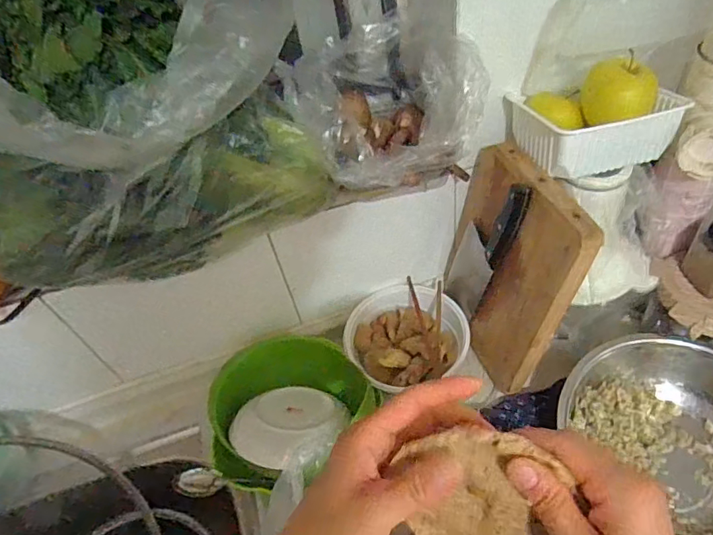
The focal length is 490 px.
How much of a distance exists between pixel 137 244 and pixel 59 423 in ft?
1.311

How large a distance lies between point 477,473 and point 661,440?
0.469m

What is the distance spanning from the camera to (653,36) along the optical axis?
20.50 inches

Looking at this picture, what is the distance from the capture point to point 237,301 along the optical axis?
70.2 centimetres

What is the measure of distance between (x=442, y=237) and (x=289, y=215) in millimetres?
281

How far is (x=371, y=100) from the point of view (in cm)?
65.8

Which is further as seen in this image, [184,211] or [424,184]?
[424,184]

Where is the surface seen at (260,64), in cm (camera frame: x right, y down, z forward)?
(-7.4, -16.2, 40.5)

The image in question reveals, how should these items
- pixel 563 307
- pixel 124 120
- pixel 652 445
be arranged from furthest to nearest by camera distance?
pixel 652 445
pixel 563 307
pixel 124 120

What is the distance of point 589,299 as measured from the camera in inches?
22.09

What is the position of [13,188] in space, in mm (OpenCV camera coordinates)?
(-250, -59, 398)

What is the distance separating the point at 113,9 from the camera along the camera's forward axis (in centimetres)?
42.8

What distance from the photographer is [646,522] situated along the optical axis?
20.5cm

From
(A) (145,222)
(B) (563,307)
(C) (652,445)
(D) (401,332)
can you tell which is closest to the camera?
(A) (145,222)

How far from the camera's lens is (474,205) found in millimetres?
647

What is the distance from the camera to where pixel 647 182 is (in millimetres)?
548

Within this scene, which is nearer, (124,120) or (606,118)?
(124,120)

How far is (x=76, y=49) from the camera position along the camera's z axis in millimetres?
417

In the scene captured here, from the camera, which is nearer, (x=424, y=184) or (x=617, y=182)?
(x=617, y=182)

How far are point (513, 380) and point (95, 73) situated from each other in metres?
0.548

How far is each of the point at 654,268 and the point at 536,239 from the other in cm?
23.4

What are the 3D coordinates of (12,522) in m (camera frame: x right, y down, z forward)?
(-0.428, 0.321, 0.679)

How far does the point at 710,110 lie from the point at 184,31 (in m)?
0.520
